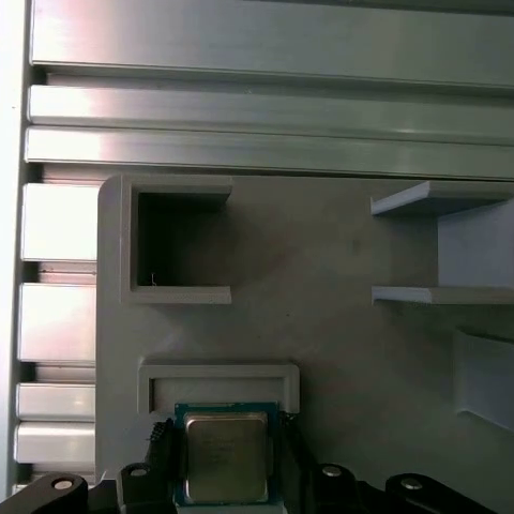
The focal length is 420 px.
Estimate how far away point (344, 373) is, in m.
0.166
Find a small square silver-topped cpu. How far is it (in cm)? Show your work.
Location: (227, 443)
Edge pixels: (187, 458), (268, 458)
Size in pixels = 268 - 187 = 81 px
Physical size ~ 2.7 cm
Distance = focal length * physical size / size in pixels = 420 * 2.7 / 81 = 14.0 cm
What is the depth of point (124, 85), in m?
0.174
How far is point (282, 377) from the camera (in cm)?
15.4
